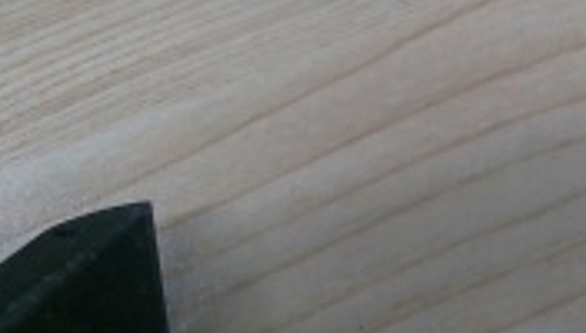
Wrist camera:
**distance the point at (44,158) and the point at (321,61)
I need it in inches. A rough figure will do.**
Around 2 inches.

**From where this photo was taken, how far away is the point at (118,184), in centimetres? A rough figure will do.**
Around 12 centimetres.

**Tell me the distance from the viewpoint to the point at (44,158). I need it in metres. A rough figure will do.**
Around 0.12 metres.

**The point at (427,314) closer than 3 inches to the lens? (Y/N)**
N.

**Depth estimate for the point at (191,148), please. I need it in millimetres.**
Around 121 millimetres.

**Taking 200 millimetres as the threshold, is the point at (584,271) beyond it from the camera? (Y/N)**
N.

